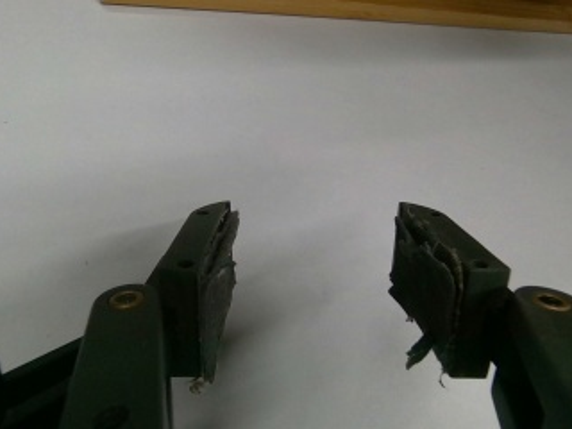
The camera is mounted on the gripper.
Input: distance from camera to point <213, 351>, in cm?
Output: Approximately 8.0 cm.
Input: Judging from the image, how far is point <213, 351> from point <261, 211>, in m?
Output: Close to 0.071 m.
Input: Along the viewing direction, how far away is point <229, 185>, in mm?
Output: 145 mm or so.
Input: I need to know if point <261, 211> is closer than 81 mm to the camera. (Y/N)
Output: N
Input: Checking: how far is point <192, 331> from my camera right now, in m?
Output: Point <192, 331> sits about 0.072 m away.
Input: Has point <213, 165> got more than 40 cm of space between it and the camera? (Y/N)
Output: N
